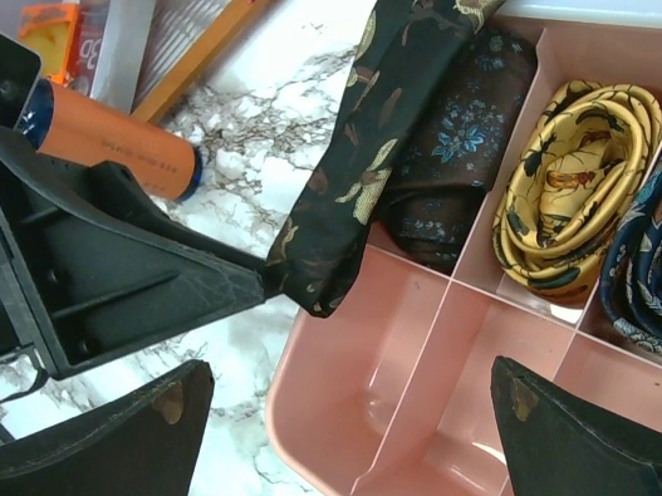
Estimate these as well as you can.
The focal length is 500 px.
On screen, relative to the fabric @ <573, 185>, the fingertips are lower.
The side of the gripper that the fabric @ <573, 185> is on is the right.
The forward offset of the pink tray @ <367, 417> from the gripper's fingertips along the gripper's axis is 6 centimetres.
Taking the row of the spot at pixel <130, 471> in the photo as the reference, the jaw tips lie above it.
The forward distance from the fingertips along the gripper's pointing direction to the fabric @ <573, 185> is 9 centimetres.
